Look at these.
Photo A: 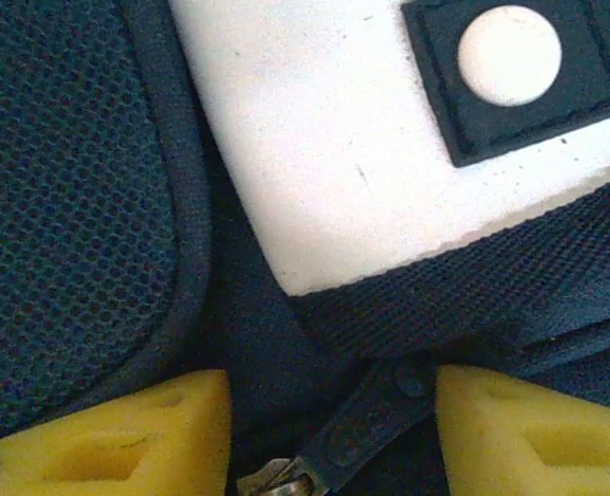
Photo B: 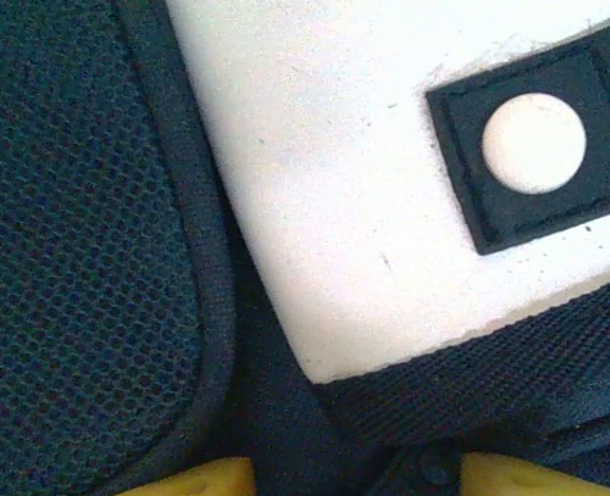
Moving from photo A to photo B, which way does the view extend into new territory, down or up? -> Up.
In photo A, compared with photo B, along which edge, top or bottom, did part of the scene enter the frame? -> Bottom.
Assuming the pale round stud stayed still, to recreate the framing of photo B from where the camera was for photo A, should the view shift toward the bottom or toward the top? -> Toward the top.
